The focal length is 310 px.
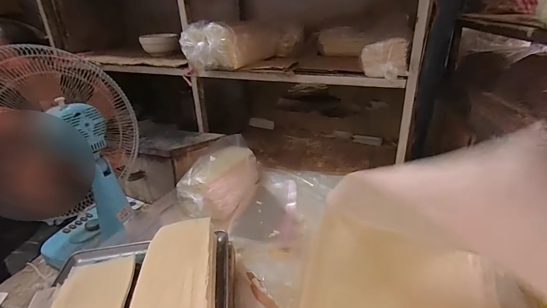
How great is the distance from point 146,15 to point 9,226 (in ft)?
3.649

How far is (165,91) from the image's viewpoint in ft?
4.667

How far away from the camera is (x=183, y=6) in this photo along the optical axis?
1.045 meters

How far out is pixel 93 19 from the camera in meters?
1.499

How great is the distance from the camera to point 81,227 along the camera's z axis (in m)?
0.857

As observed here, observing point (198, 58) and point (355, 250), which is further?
point (198, 58)

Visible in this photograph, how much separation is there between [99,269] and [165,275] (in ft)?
0.588

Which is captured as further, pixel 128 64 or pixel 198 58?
pixel 128 64

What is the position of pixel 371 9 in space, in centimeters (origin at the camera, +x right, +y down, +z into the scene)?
(37.9, -55.8, 120.2)

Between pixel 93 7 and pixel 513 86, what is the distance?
1739 millimetres

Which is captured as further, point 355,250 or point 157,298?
point 355,250

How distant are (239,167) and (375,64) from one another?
1.622ft

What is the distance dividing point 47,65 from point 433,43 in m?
1.375

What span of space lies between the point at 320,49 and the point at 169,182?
727mm

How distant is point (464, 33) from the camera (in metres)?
1.472

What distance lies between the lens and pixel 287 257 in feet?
2.404

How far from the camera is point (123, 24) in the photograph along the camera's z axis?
1.576 m

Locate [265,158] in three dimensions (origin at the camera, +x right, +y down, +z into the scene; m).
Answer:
(-0.033, 0.018, 1.238)

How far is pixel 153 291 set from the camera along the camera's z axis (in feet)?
1.662

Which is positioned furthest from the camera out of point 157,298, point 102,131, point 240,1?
point 240,1

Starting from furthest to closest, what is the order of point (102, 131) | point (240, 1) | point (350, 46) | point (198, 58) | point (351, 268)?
point (240, 1), point (350, 46), point (198, 58), point (102, 131), point (351, 268)

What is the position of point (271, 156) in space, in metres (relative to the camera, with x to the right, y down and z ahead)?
(-0.010, 0.010, 1.311)

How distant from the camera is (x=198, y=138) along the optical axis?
1.132 metres
